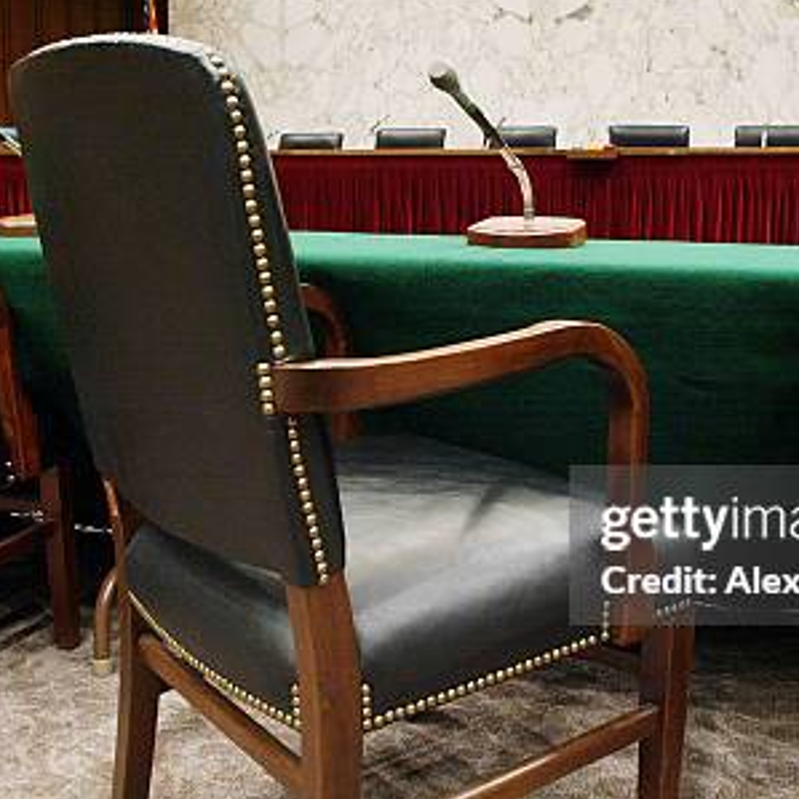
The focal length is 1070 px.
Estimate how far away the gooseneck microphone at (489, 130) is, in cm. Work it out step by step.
Edge pixels: (435, 66), (536, 210)
Actual size across the line of sight: about 25.7 cm
Size in pixels = sqrt((536 - 435)^2 + (210 - 66)^2) = 176 px
Depth = focal length * actual size / size in pixels = 1070 * 25.7 / 176 = 156.2 cm
